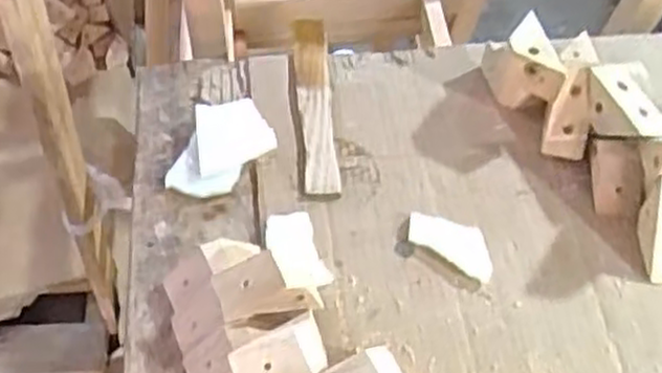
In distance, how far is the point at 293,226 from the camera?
0.662m

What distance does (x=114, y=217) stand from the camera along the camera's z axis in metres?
1.439

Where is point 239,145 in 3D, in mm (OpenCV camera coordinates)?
(-79, -36, 695)

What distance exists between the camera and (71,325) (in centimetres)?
137.6

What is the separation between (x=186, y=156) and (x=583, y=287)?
34.6 cm

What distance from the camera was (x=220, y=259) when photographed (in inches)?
23.79

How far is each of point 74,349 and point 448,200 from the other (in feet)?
2.859

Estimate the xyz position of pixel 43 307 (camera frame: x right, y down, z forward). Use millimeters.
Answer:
(-505, 212, 1382)

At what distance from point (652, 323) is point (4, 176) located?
1257 mm

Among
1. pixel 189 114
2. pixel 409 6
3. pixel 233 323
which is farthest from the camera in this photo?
pixel 409 6

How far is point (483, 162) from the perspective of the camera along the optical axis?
28.43 inches

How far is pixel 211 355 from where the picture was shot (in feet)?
1.908

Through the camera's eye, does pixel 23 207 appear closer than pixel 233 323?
No

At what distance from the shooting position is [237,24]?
1.377 m

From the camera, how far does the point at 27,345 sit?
1337 mm

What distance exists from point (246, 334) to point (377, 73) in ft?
1.029

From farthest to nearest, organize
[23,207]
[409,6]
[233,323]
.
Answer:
[23,207] → [409,6] → [233,323]

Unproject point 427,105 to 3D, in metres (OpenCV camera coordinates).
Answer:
(0.088, -0.074, 0.751)

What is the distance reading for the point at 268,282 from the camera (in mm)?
575

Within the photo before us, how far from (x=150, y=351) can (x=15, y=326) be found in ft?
2.825

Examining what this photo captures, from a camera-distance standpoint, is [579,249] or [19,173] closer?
[579,249]

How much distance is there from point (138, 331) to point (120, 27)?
53.14 inches

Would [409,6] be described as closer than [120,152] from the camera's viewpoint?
Yes
